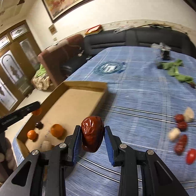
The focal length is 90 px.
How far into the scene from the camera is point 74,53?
4.981 ft

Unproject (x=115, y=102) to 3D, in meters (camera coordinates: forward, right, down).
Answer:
(0.254, 0.047, 0.014)

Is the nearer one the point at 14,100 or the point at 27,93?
the point at 14,100

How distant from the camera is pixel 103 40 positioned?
125.4 centimetres

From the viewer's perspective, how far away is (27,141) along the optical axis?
220 millimetres

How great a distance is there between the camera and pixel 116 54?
511mm

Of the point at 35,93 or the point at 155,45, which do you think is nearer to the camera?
the point at 155,45

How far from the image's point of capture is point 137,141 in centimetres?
16.3

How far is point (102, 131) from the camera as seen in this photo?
0.358ft

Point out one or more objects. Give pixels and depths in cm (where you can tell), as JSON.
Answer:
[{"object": "cherry tomato", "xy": [191, 156]}, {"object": "dark fruit", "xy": [39, 125], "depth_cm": 24.4}, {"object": "box", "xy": [87, 85], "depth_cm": 31.1}, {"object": "wrinkled red date", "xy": [92, 133], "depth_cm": 10.1}]

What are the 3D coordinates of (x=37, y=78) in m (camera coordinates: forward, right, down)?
(1.966, -1.520, -0.530)

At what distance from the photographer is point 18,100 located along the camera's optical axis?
2.24m

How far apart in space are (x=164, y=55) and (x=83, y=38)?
1719 millimetres

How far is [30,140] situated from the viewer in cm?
22.0

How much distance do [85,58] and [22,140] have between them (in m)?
1.45

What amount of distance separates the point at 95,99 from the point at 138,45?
1.16 m

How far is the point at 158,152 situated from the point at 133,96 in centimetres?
16.6

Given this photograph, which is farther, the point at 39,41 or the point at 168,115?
the point at 39,41
